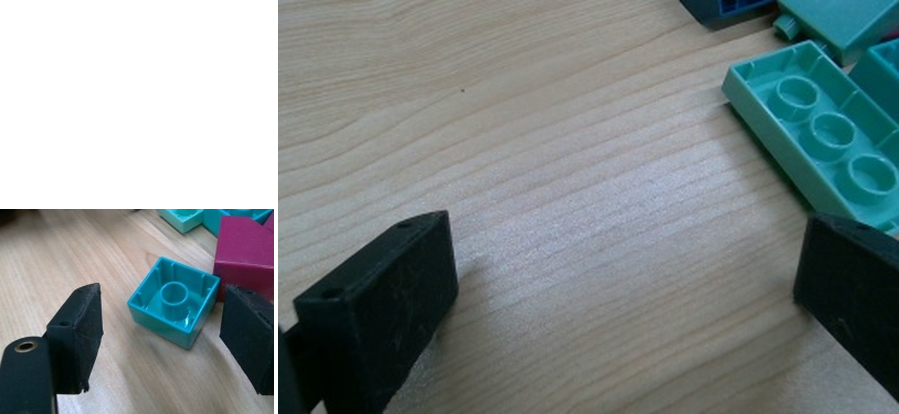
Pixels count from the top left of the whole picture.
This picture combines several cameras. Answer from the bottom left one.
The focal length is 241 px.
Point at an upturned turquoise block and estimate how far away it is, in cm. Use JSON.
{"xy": [175, 299], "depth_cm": 11.9}
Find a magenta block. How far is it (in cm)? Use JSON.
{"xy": [253, 255], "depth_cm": 10.4}
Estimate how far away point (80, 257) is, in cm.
16.3
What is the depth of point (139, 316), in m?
0.115
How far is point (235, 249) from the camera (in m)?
0.108
